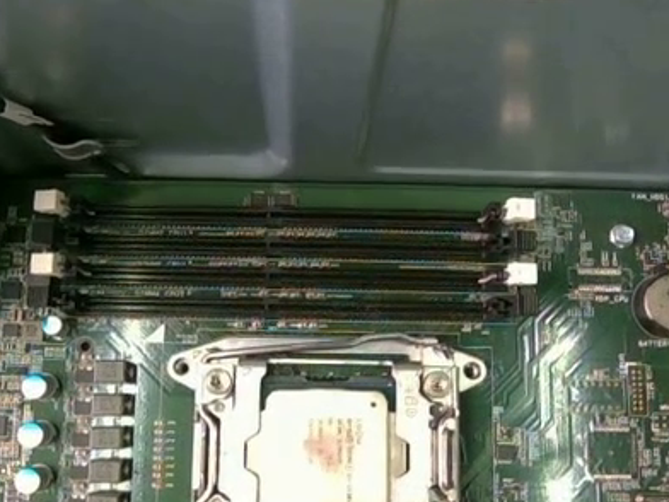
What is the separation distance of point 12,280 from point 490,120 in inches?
6.22

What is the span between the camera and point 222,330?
0.218 meters

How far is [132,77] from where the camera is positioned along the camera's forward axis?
0.174 m

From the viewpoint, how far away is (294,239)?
222 mm

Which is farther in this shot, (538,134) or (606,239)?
(606,239)

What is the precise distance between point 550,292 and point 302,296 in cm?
8.2

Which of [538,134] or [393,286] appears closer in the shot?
[538,134]

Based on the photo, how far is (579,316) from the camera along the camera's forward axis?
224 mm

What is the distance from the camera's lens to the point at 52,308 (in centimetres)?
20.2

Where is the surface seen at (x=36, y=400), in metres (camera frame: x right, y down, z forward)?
(-0.095, 0.048, 0.210)

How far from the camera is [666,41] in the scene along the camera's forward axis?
0.151 metres

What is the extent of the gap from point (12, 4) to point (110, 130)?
0.063 m

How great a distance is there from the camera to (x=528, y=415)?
0.216 m

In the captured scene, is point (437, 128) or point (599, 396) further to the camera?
point (599, 396)

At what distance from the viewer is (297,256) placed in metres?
0.223

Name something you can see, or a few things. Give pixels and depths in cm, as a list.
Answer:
- green motherboard (594, 410): 21.7 cm
- cpu cover (328, 361): 21.3 cm

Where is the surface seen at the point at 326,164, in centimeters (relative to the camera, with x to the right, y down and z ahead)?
(-0.3, -2.7, 22.2)

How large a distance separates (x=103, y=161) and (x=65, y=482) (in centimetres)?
10.4
